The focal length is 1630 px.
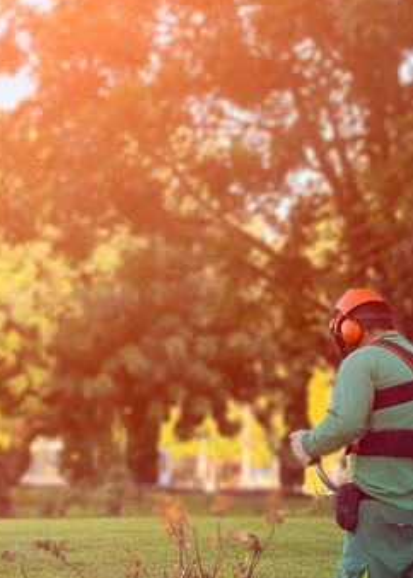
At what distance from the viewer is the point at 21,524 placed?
1568 cm

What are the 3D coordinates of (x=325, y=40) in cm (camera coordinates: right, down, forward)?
(171, -360, 2345)

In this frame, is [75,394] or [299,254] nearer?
[299,254]

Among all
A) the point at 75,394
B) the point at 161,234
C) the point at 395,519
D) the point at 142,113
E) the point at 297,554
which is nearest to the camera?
the point at 395,519

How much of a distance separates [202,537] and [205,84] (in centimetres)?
1198

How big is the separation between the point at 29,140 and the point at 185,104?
2411mm

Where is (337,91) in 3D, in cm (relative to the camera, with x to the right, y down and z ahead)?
(200, -303, 2486)

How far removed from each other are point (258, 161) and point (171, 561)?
14.9 m

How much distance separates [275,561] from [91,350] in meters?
27.8

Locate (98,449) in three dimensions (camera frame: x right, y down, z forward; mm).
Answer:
(-2822, 4177, 42732)

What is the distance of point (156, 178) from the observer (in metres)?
25.0

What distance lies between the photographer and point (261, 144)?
2559 centimetres

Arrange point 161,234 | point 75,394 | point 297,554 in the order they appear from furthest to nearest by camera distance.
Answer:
point 75,394
point 161,234
point 297,554

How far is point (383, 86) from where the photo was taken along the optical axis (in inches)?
942

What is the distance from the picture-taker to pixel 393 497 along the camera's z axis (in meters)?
6.94

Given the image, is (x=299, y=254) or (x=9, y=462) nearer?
(x=299, y=254)

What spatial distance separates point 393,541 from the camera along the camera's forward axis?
695 centimetres

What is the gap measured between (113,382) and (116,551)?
1057 inches

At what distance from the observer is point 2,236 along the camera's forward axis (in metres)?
32.6

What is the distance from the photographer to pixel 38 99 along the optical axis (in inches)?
963

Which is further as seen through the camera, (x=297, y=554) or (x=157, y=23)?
(x=157, y=23)

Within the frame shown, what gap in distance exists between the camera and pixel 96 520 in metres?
16.6

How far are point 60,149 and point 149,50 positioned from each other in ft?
6.73
